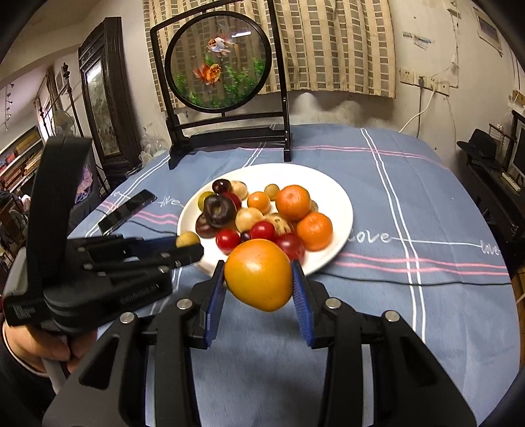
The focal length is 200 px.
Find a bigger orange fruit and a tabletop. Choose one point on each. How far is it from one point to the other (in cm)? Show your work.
Bigger orange fruit: pixel (258, 274), depth ≈ 9.8 cm
Tabletop: pixel (410, 312), depth ≈ 15.6 cm
Offset in the image plane ≈ 18.4 cm
Depth offset = 15.6 − 9.8 = 5.8 cm
Distance = √(offset in the image plane² + depth offset²) = √(18.4² + 5.8²) = 19.3 cm
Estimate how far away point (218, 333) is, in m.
0.185
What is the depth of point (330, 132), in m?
0.544
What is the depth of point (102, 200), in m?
1.681
